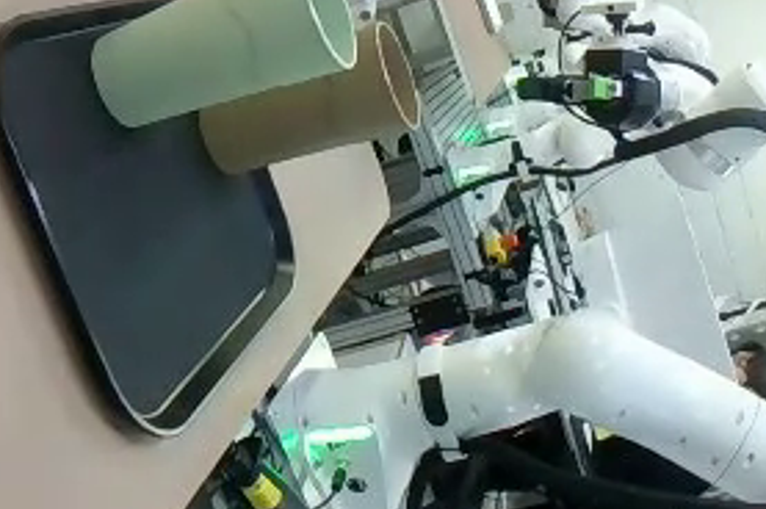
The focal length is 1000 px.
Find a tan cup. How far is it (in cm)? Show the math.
Location: (371, 100)
Edges: (216, 165), (411, 67)
Apparent size = sqrt((411 - 216)^2 + (165 - 67)^2) = 218 px
Real size ≈ 16.9 cm
Depth = focal length * real size / apparent size = 1000 * 16.9 / 218 = 77.5 cm
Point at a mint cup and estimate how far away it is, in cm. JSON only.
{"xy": [266, 26], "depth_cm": 58.3}
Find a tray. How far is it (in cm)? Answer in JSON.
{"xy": [167, 253], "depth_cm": 66.3}
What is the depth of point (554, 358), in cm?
105.7
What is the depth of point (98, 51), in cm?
62.9
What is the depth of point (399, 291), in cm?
296.5
